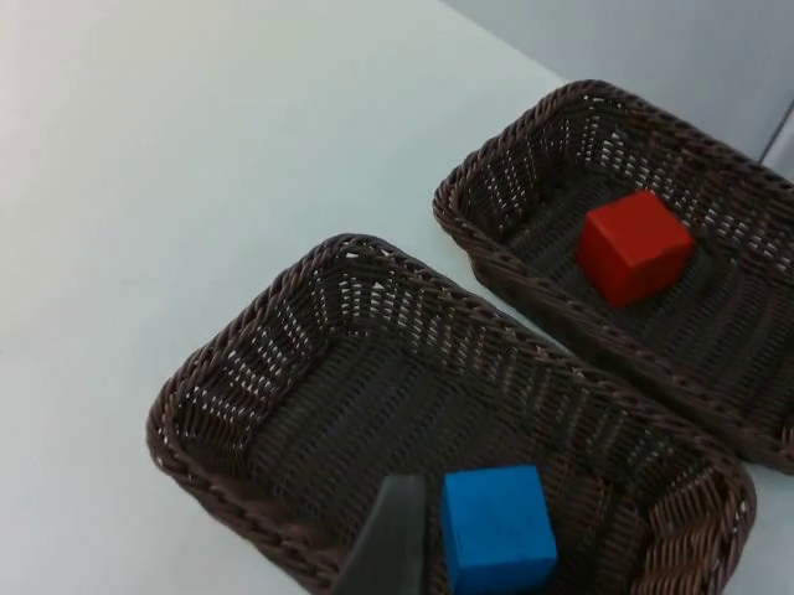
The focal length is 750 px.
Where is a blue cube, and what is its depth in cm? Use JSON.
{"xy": [496, 529], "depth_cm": 37.7}
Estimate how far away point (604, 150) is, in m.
0.573
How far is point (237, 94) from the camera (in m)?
0.652
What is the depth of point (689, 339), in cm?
50.2
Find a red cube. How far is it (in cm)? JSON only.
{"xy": [633, 246], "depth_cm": 47.7}
